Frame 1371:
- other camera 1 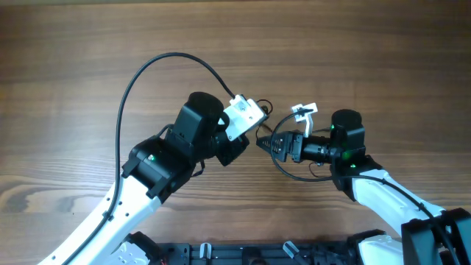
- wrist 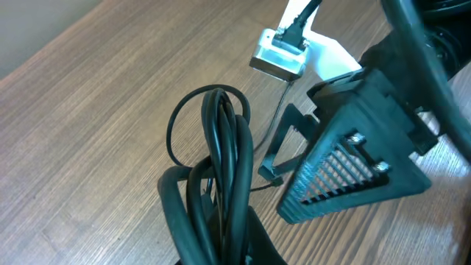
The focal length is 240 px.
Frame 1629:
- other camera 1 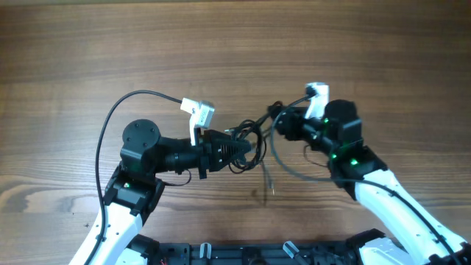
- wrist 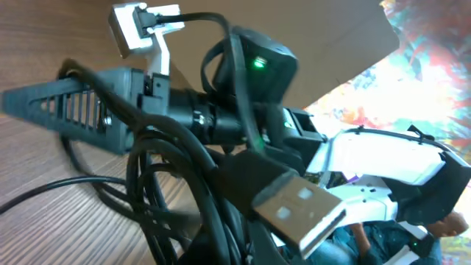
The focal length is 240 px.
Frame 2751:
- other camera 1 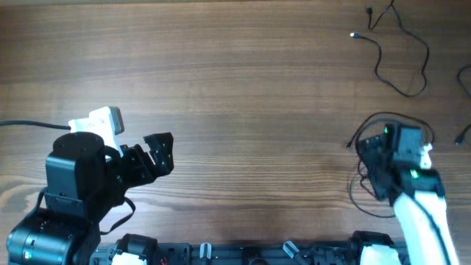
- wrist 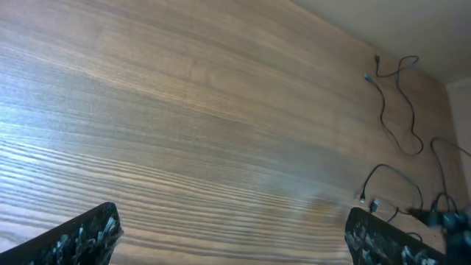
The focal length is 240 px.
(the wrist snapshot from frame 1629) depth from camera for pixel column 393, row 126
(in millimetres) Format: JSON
{"result_mm": 2286}

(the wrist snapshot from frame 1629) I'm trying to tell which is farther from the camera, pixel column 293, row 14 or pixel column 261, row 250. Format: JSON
{"result": "pixel column 293, row 14"}

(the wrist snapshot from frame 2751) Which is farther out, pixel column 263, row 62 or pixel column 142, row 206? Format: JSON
{"result": "pixel column 263, row 62"}

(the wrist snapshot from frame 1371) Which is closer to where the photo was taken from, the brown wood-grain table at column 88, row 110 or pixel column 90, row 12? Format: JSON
{"result": "brown wood-grain table at column 88, row 110"}

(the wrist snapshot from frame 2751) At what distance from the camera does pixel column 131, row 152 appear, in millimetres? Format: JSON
{"result_mm": 374}

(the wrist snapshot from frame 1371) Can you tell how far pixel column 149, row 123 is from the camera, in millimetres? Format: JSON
{"result_mm": 375}

